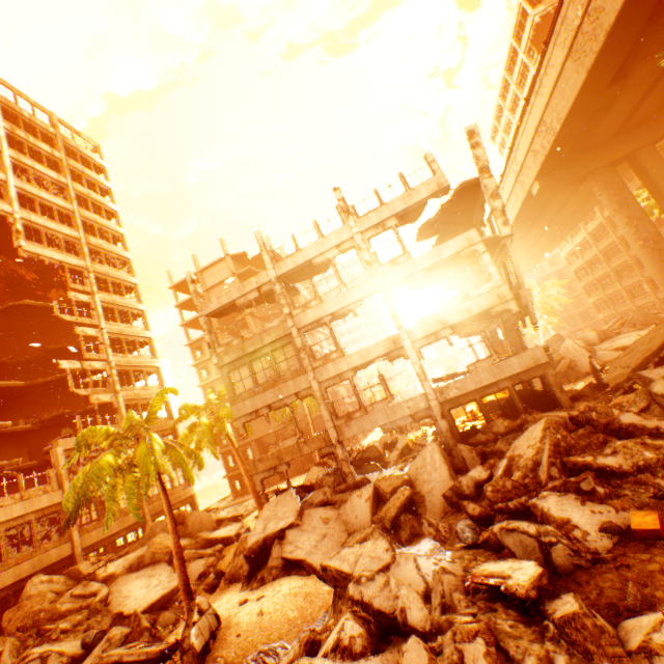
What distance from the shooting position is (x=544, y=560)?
5.98 metres

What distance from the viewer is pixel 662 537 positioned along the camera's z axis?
5.57 m

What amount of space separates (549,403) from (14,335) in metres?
40.3

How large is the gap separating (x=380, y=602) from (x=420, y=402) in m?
10.5

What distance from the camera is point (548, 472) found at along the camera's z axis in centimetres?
784

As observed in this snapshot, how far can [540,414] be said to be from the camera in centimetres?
1252

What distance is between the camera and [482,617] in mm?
5133

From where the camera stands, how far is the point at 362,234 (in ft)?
56.1

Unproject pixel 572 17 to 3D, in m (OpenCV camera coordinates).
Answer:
(11.61, -15.22, 16.05)

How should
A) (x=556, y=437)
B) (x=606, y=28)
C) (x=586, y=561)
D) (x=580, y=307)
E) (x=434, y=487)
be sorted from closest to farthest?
(x=586, y=561) < (x=556, y=437) < (x=434, y=487) < (x=606, y=28) < (x=580, y=307)

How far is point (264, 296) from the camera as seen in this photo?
1848 centimetres

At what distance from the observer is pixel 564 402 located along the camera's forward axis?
1364cm

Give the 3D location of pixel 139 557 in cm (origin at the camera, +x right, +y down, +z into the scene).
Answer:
(-1033, 1211, 1781)

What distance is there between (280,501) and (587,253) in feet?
190

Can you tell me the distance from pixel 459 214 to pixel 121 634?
23328 millimetres

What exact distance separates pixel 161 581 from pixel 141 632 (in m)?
3.36

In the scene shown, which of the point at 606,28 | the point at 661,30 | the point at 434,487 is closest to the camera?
the point at 434,487

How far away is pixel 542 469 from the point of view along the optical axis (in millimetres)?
8875

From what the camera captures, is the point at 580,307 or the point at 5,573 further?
the point at 580,307

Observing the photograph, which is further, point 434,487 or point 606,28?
point 606,28

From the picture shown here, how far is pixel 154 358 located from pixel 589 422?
3284 centimetres

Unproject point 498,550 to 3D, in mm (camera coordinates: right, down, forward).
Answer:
(3703, 4857, 7383)

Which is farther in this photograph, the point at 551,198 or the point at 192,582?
the point at 551,198
